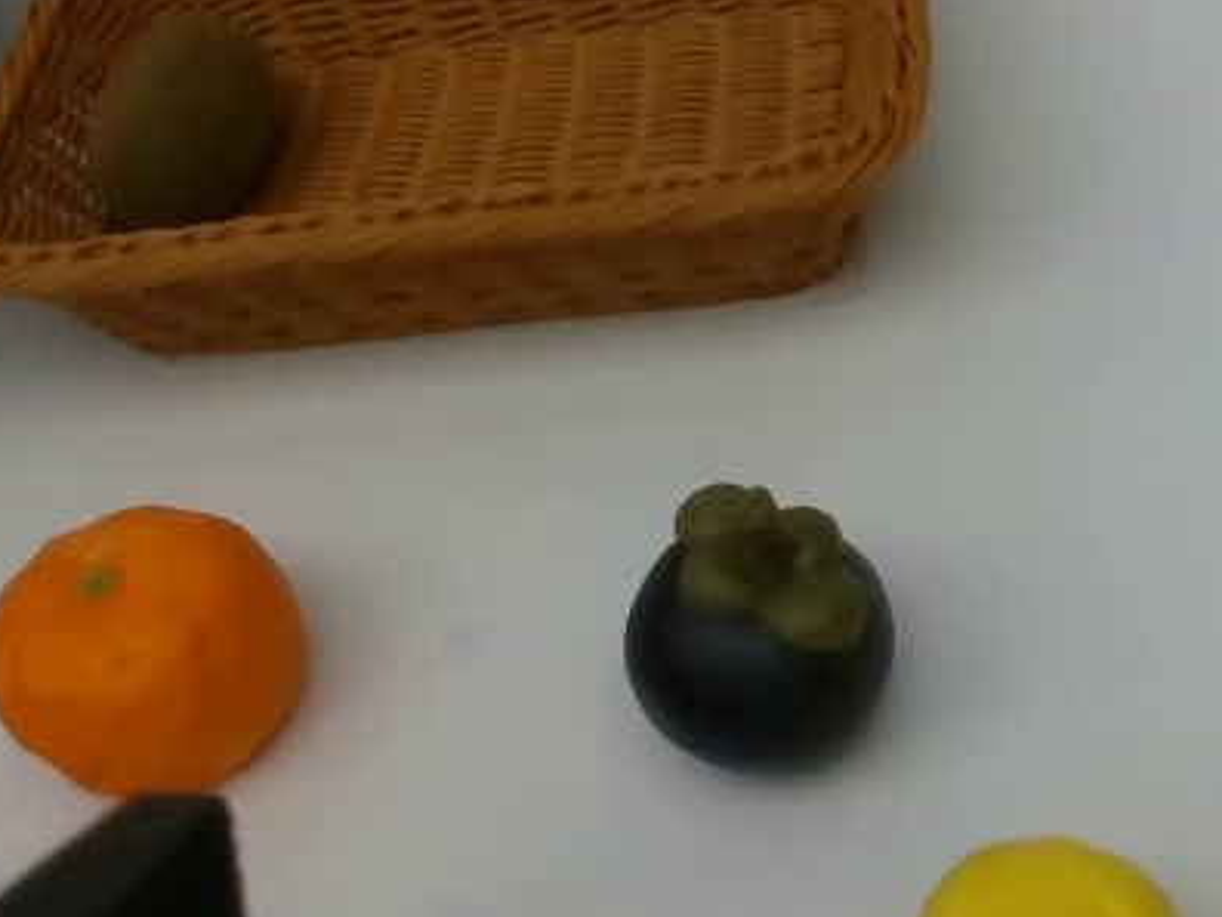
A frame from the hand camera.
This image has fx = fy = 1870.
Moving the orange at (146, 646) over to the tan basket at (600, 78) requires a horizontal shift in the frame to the right.
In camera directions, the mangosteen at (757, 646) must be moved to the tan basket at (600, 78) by 68 mm to the left, 166 mm up and 253 mm forward.
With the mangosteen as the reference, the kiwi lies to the left in the picture.
